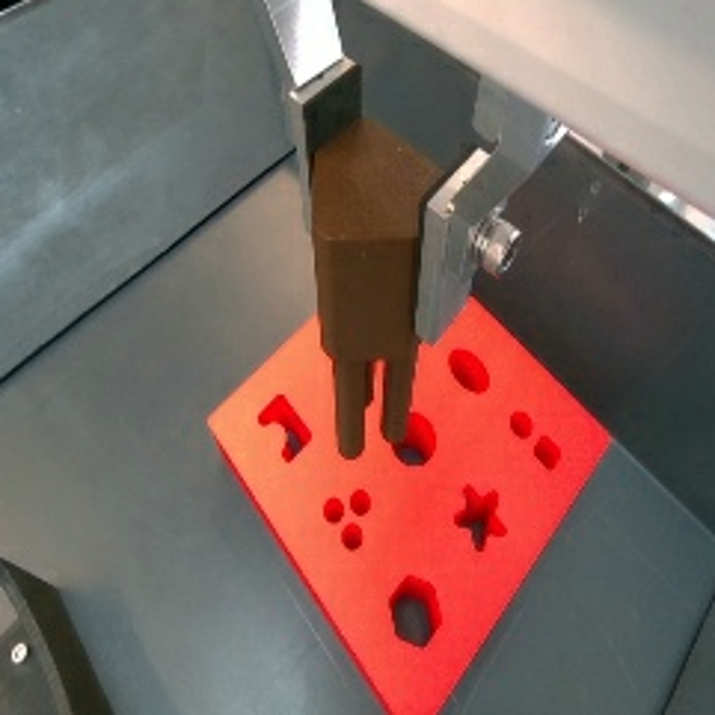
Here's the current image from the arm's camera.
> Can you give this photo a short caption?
Gripper holding a brown peg over a red board
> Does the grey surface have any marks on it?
Yes, faint scratches and scuffs
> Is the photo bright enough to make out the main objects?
Yes, it's well lit
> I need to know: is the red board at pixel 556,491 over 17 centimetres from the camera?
Yes.
